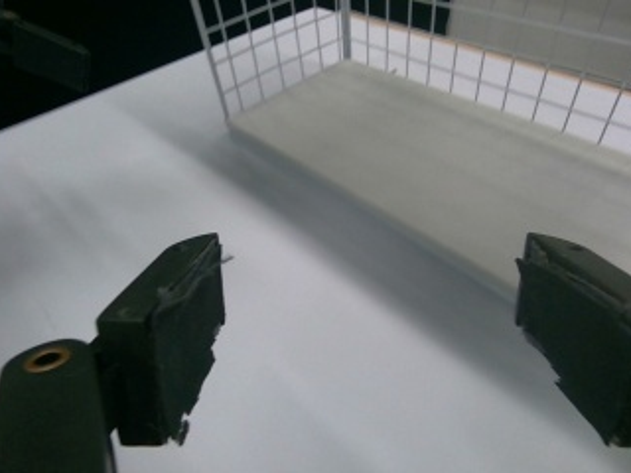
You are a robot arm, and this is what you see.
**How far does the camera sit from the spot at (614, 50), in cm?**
144.8

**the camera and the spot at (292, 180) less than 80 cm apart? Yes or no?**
Yes.

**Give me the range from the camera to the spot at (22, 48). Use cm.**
24.3

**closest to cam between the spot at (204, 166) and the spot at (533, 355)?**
spot at (533, 355)

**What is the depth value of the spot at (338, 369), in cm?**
22.2

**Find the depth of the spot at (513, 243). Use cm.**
24.5

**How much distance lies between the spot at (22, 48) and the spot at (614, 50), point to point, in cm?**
179.6

